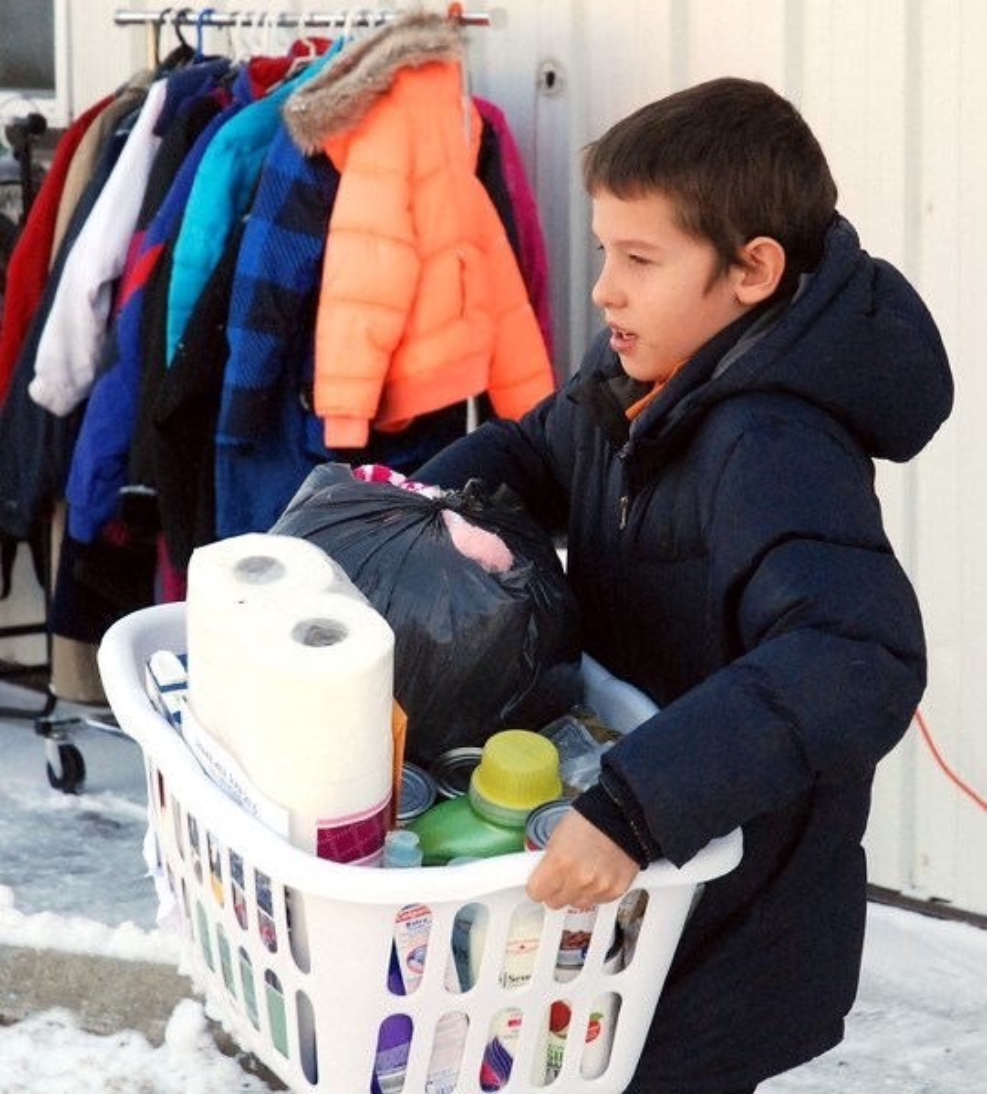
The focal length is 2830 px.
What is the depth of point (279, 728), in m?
2.31
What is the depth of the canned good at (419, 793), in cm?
255.8
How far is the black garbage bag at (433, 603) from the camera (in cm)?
265.7
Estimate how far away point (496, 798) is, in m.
2.49
